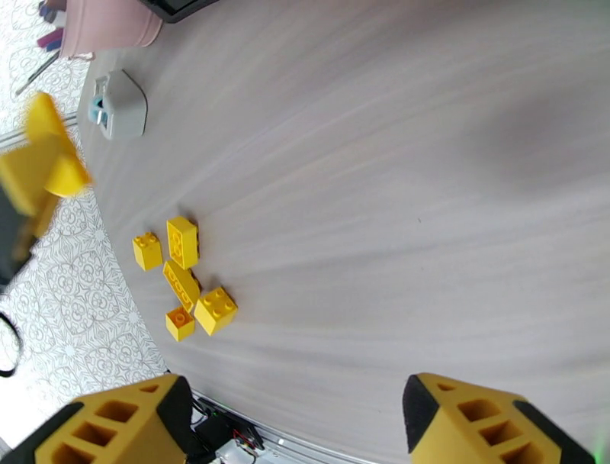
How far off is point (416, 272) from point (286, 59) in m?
0.16

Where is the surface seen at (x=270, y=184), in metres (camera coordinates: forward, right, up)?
(0.235, -0.024, 0.037)

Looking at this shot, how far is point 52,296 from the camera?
57.3 centimetres

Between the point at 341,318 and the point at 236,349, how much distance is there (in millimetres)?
191

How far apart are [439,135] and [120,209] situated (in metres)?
0.53

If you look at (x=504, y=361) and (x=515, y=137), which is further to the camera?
(x=504, y=361)

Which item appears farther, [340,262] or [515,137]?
[340,262]

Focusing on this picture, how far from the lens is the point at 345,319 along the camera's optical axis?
9.20 inches

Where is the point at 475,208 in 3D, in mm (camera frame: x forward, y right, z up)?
(146, 88, 13)

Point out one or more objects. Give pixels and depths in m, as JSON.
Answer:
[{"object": "pink cup", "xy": [107, 27], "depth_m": 0.213}, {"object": "white box", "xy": [122, 103], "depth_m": 0.302}]

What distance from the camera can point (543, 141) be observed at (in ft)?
0.36

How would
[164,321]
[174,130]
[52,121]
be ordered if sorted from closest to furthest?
[52,121]
[174,130]
[164,321]

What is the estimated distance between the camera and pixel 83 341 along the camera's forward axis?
0.61m

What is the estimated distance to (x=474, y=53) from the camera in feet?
0.38

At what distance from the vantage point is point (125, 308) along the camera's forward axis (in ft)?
2.32

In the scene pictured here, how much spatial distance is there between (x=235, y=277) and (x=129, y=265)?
1.279ft

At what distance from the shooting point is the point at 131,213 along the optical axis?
1.526 ft

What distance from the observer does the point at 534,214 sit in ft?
0.41
